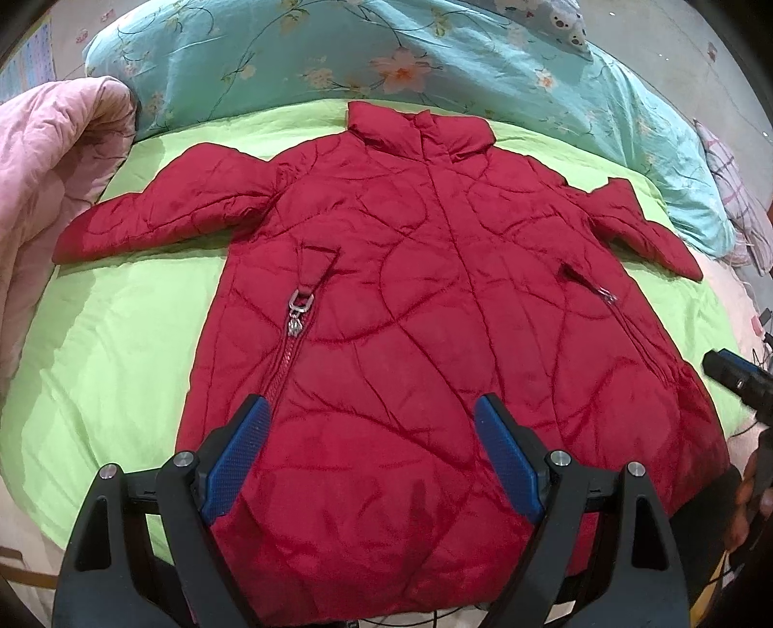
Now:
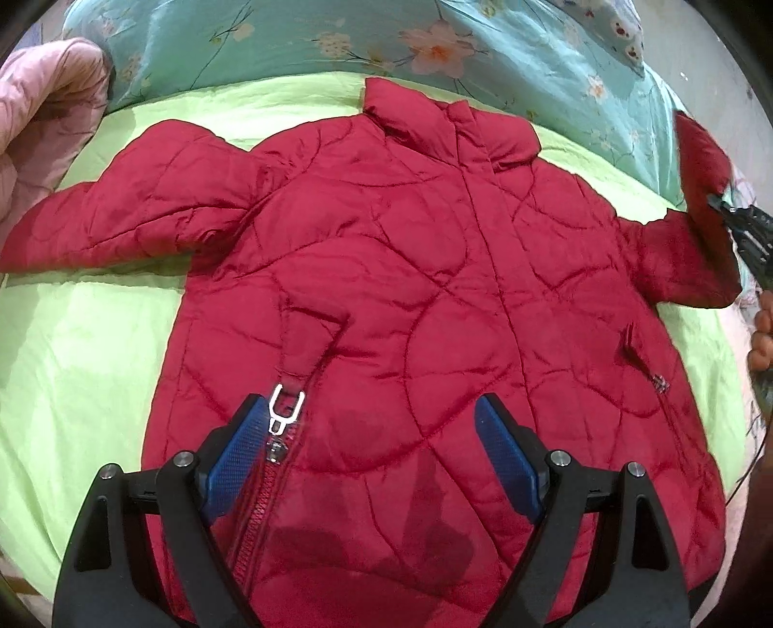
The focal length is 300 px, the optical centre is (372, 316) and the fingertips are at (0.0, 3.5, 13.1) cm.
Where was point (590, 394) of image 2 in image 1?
[531, 298]
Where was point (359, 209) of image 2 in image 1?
[346, 193]
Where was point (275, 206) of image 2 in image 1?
[289, 195]
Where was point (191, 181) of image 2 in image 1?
[232, 179]
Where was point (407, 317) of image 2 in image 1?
[381, 251]
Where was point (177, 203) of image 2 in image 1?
[223, 194]
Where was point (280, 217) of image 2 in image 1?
[293, 201]
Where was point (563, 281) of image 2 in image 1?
[507, 229]
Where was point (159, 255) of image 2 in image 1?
[209, 231]
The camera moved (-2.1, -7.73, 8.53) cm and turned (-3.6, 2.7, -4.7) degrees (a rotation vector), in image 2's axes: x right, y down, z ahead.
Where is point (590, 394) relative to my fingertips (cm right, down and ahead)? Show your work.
Same point in image 1: (531, 298)
Lens distortion: too large to triangulate
Depth ≈ 16.8 cm
Right of the camera ≈ 15.7 cm
Down from the camera ≈ 5.6 cm
From the fingertips = (right, down, depth) − fingertips = (15.7, 5.6, 16.8) − (0.0, 3.5, 13.1) = (15.7, 2.1, 3.7) cm
Would closing now pinch that exact spot? no
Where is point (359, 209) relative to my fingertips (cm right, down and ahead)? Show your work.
Same point in image 1: (346, 193)
Lens distortion: too large to triangulate
Depth ≈ 21.8 cm
Right of the camera ≈ -1.0 cm
Down from the camera ≈ -8.2 cm
From the fingertips = (right, down, depth) − fingertips = (-1.0, -8.2, 21.8) − (0.0, 3.5, 13.1) = (-1.0, -11.7, 8.7) cm
Would closing now pinch that exact spot? no
